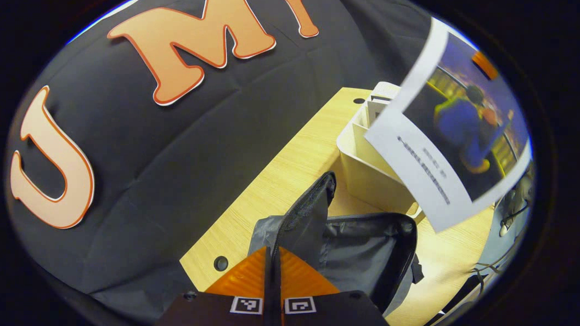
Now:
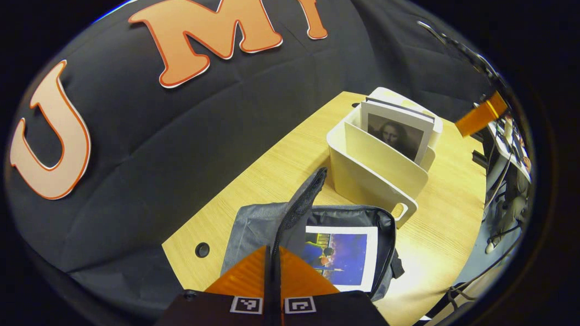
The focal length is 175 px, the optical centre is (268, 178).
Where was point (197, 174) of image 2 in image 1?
[207, 189]
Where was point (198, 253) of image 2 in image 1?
[217, 267]
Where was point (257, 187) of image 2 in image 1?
[268, 195]
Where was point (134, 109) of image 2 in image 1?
[132, 131]
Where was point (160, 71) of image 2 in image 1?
[153, 88]
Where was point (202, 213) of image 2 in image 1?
[216, 226]
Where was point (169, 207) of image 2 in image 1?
[182, 224]
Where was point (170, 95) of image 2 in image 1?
[167, 112]
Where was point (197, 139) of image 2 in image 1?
[203, 154]
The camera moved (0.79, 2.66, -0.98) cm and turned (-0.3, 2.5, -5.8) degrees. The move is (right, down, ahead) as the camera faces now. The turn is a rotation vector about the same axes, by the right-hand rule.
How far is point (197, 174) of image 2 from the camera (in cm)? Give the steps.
In image 1: (207, 189)
Lens distortion: small
Corrected for the turn = (207, 189) rotated by (0.3, -2.5, 5.8) degrees = (198, 182)
Shift in y = 182 - 174 = 8 px, too small to triangulate
Depth ≈ 47.6 cm
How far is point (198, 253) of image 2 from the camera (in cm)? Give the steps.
In image 1: (217, 267)
Lens distortion: too large to triangulate
Depth ≈ 45.9 cm
